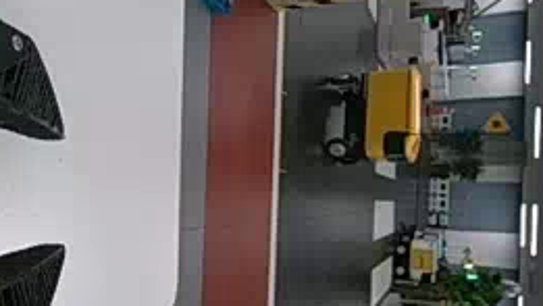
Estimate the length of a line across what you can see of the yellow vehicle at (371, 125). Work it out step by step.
Real size ≈ 71.7 cm
Edges: (371, 73), (371, 159)
Size in pixels = 159 - 73 = 86 px
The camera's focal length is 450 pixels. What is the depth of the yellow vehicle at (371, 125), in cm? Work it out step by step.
Distance from the camera = focal length * real size / size in pixels = 450 * 71.7 / 86 = 375.2 cm
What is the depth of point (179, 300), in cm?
196.3
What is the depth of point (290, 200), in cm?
321.6
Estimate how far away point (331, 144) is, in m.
3.792
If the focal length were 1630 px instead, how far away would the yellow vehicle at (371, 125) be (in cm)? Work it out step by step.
Distance from the camera = focal length * real size / size in pixels = 1630 * 71.7 / 86 = 1359.0 cm
